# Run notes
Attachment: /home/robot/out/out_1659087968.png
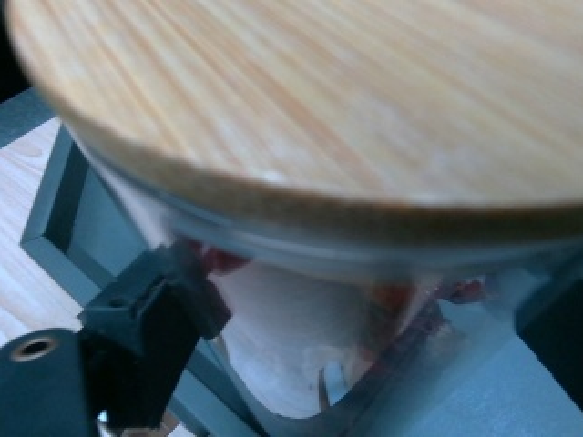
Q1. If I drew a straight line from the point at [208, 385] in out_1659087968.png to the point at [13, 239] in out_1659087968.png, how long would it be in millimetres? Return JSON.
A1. {"answer_mm": 308}

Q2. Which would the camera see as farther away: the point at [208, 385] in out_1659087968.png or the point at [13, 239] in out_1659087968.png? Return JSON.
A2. {"answer": "point at [13, 239] in out_1659087968.png"}

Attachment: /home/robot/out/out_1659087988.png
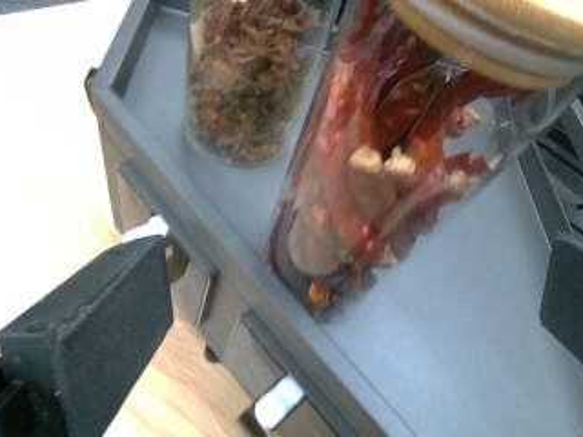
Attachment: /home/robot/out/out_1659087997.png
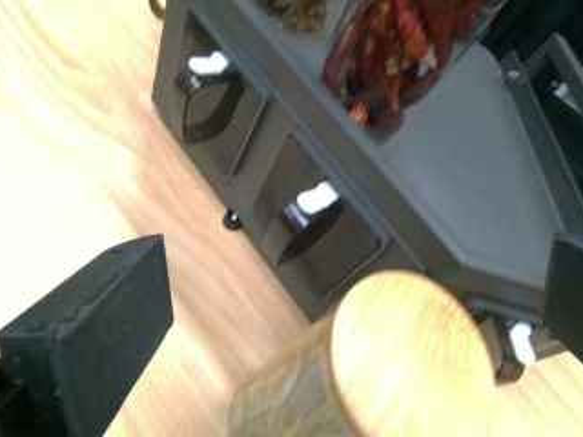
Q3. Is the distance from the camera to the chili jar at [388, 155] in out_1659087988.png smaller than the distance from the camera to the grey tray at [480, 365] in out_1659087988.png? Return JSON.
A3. {"answer": true}

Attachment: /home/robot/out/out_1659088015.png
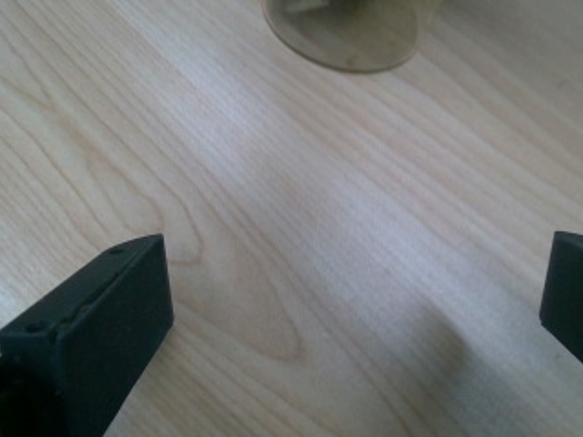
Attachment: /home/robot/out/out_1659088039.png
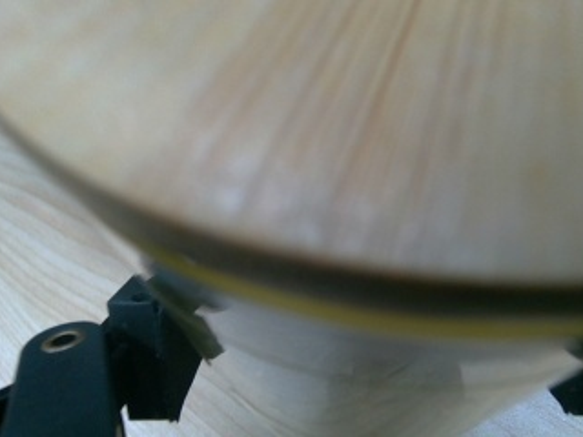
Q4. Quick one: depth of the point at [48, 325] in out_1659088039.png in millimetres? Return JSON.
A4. {"answer_mm": 184}

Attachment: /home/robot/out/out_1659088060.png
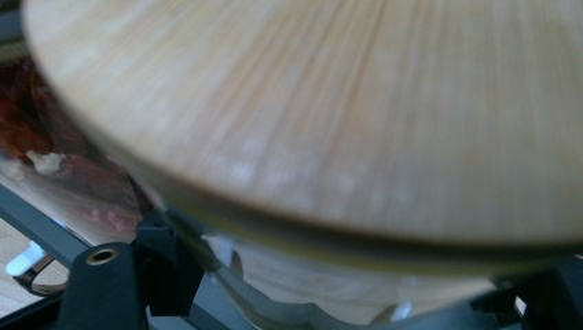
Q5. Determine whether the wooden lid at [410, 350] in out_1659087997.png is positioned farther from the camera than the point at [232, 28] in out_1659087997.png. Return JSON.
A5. {"answer": false}

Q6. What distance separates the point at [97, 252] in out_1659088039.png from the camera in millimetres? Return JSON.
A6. {"answer_mm": 204}

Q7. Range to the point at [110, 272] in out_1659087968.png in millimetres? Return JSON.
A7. {"answer_mm": 195}

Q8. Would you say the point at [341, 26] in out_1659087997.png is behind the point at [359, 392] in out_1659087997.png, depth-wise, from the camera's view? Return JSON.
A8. {"answer": true}

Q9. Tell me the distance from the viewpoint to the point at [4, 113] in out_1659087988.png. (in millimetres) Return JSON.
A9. {"answer_mm": 359}

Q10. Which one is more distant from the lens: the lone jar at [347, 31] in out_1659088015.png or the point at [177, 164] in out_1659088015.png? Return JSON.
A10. {"answer": "lone jar at [347, 31] in out_1659088015.png"}

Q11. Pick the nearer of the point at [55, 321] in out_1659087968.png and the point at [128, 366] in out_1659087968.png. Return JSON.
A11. {"answer": "point at [128, 366] in out_1659087968.png"}

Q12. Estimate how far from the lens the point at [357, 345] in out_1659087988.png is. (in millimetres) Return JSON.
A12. {"answer_mm": 189}

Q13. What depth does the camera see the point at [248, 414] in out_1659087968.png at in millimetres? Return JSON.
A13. {"answer_mm": 137}

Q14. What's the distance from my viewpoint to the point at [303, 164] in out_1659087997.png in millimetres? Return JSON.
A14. {"answer_mm": 223}

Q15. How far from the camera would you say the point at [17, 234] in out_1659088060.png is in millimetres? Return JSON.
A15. {"answer_mm": 303}

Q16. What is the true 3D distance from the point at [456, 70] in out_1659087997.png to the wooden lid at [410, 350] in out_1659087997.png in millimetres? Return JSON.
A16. {"answer_mm": 284}

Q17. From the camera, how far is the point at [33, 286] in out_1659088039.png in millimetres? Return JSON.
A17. {"answer_mm": 196}

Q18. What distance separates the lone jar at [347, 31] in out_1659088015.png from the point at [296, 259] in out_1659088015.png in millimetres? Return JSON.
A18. {"answer_mm": 91}

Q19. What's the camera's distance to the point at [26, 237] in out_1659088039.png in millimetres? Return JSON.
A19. {"answer_mm": 213}

